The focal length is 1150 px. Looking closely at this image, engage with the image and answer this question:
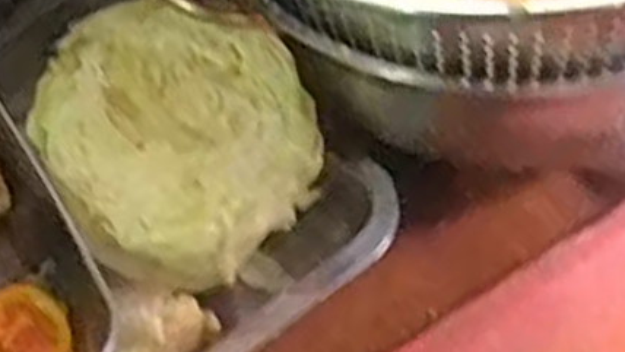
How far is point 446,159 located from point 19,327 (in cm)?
21.4

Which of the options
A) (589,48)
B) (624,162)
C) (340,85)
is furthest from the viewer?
(624,162)

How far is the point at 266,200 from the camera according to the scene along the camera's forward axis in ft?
1.664

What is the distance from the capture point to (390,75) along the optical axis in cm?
49.7

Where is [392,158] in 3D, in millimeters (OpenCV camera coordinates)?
(40, -9, 570)

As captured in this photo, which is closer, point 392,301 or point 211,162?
point 211,162

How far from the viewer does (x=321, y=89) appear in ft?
1.816

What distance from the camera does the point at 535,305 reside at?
0.520 m

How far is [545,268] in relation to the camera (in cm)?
53.9

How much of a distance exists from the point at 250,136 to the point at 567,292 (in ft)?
0.531

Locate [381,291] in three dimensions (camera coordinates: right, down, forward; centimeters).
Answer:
(3.4, 5.7, 56.3)

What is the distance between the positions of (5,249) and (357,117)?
0.588 feet

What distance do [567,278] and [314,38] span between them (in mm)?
162

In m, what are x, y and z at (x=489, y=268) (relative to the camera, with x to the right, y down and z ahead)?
(0.088, 0.046, 0.567)

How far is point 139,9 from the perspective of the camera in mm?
558

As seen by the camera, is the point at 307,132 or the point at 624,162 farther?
the point at 624,162

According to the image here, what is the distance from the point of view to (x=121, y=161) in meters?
0.512

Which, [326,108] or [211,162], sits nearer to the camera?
[211,162]

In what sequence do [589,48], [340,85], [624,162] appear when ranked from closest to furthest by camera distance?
[589,48] < [340,85] < [624,162]

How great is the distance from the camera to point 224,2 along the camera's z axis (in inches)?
21.24

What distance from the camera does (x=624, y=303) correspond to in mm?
527

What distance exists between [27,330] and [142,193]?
0.077m

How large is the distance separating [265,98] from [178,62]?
47 millimetres
